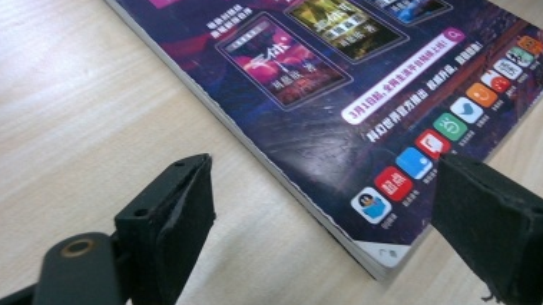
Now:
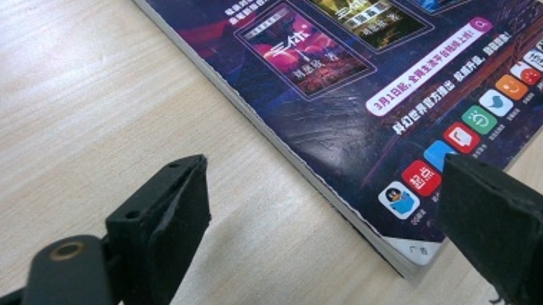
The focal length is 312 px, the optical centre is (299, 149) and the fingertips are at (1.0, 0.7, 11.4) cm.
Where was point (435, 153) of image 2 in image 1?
[407, 159]
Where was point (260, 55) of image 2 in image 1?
[240, 66]
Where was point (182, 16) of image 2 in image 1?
[166, 30]
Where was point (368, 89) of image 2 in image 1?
[344, 99]
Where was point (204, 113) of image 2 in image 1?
[186, 124]
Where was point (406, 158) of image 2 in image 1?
[378, 164]
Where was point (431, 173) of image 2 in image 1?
[403, 179]
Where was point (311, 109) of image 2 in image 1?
[289, 119]
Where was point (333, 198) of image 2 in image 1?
[308, 204]
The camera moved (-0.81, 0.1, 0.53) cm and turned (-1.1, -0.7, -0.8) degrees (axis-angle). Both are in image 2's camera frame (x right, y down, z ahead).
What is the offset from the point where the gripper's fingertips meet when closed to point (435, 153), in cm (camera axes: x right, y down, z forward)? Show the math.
In image 1: (407, 159)
Lens distortion: small
Corrected for the turn = (407, 159) rotated by (1.1, 0.7, 0.8) degrees = (411, 155)
Parallax in x = 411 − 435 = -24 px
Pixels from centre = 411 − 299 = 112 px
Depth = (focal length × move right − pixels from centre × move ahead) ÷ parallax = (312 × (-0.81) − 112 × 0.53) ÷ (-24) = (-252.72 − 59.36) ÷ (-24) = -312.08 ÷ (-24) = 13.0 cm
Right of the camera = (x − centre x) × depth ÷ focal length = (435 − 299) × 13.0 ÷ 312 = 5.7 cm
Down from the camera = (y − centre y) × depth ÷ focal length = (153 − 149) × 13.0 ÷ 312 = 0.2 cm
Offset = (right, down, depth) − fingertips = (5.7, 0.2, 13.0) − (1.0, 0.7, 11.4) = (4.7, -0.5, 1.6) cm
Is that point where the fingertips would close? no
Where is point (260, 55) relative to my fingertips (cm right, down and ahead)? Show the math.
In image 1: (240, 66)
Lens distortion: small
Corrected for the turn = (240, 66) rotated by (1.1, 0.7, 0.8) degrees = (245, 59)
Parallax in x = 245 − 260 = -15 px
Pixels from centre = 245 − 299 = -54 px
Depth = (focal length × move right − pixels from centre × move ahead) ÷ parallax = (312 × (-0.81) − (-54) × 0.53) ÷ (-15) = (-252.72 − (-28.62)) ÷ (-15) = -224.1 ÷ (-15) = 14.9 cm
Right of the camera = (x − centre x) × depth ÷ focal length = (260 − 299) × 14.9 ÷ 312 = -1.9 cm
Down from the camera = (y − centre y) × depth ÷ focal length = (55 − 149) × 14.9 ÷ 312 = -4.5 cm
Offset = (right, down, depth) − fingertips = (-1.9, -4.5, 14.9) − (1.0, 0.7, 11.4) = (-2.9, -5.2, 3.5) cm
Is that point where the fingertips would close? no
